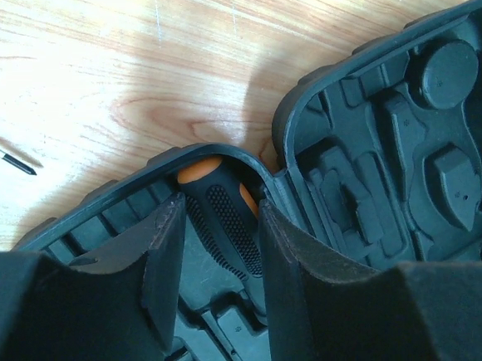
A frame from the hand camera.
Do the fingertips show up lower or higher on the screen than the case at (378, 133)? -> lower
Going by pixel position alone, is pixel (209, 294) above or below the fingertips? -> below
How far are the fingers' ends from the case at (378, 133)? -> 9.6 cm
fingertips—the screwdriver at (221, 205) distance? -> 0.9 cm
